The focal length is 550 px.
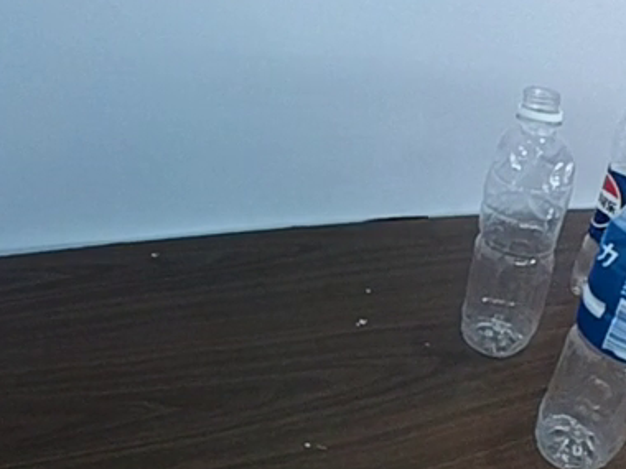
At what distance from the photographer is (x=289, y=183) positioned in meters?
0.608

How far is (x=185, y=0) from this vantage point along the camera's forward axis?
485mm

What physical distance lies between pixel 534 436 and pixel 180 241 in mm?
379

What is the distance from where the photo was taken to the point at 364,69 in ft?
1.877

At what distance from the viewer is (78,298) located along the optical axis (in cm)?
45.0

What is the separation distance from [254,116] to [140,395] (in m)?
0.314

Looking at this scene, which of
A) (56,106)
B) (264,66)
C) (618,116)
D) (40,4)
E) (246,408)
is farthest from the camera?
(618,116)

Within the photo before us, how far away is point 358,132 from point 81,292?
33.4 cm

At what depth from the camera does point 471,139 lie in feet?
2.140

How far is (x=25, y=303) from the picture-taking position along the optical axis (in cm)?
43.5

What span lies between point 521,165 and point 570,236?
337 millimetres

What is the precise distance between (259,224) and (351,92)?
0.178m

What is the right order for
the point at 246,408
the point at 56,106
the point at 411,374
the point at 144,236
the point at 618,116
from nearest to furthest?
the point at 246,408
the point at 411,374
the point at 56,106
the point at 144,236
the point at 618,116

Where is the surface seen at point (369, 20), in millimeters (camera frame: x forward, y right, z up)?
(547, 59, 223)

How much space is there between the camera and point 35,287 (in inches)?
18.08

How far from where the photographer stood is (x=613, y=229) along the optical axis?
26.9 centimetres

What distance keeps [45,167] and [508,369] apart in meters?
0.471

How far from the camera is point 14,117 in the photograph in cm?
48.1

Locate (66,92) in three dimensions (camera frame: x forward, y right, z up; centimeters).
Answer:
(48.9, -23.6, 14.0)

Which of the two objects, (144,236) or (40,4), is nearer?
(40,4)

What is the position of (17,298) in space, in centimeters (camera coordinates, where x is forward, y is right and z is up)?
(44.0, -26.1, -5.3)

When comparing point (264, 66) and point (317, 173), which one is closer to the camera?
point (264, 66)

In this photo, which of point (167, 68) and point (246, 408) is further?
point (167, 68)
